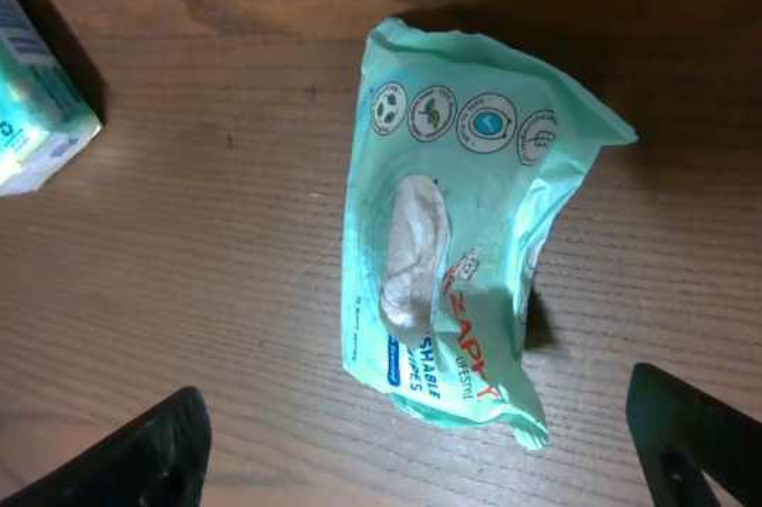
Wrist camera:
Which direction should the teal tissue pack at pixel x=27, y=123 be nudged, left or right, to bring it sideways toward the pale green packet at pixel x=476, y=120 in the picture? right
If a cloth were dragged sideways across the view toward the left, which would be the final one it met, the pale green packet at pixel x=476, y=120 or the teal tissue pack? the teal tissue pack
